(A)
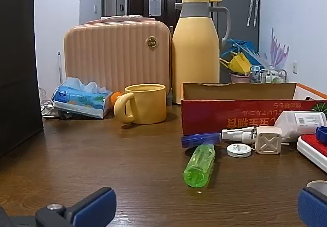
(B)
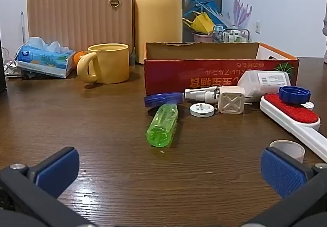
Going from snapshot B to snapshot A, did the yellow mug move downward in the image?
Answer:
Yes
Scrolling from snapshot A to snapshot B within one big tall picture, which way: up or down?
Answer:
Down
